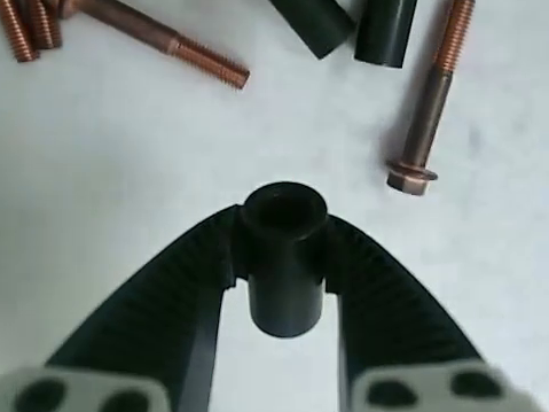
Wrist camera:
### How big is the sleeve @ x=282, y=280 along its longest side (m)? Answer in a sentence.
Judging from the image, the sleeve @ x=282, y=280 is about 0.040m long.

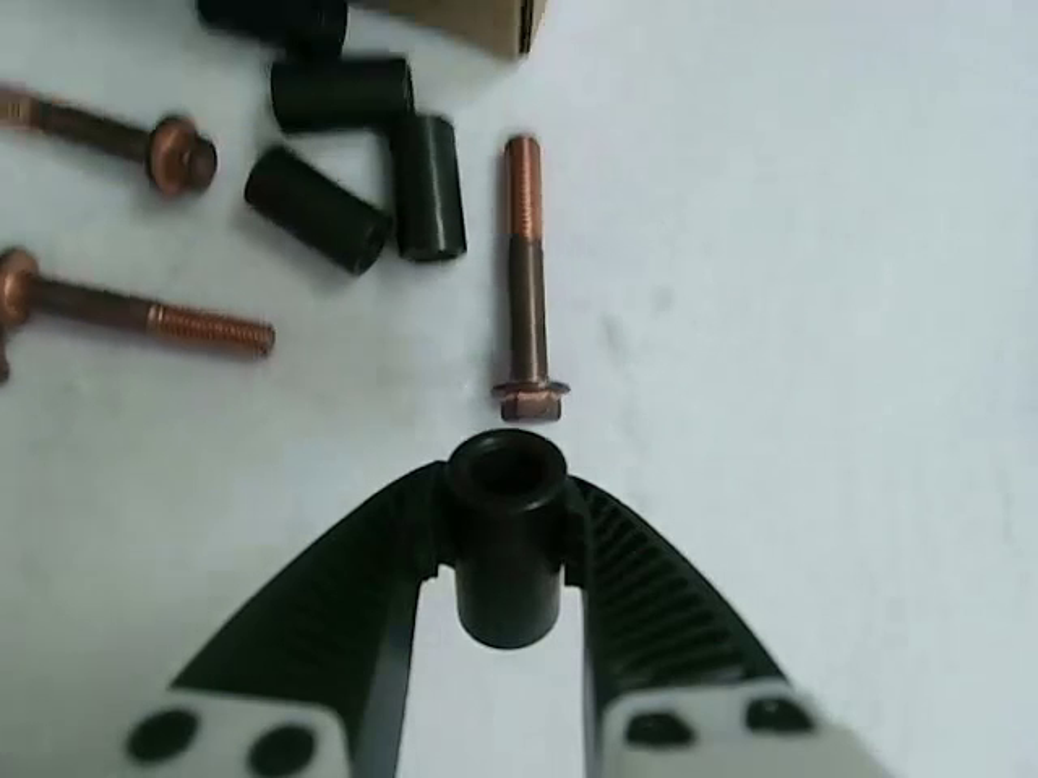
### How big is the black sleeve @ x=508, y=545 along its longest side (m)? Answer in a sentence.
Judging from the image, the black sleeve @ x=508, y=545 is about 0.039m long.

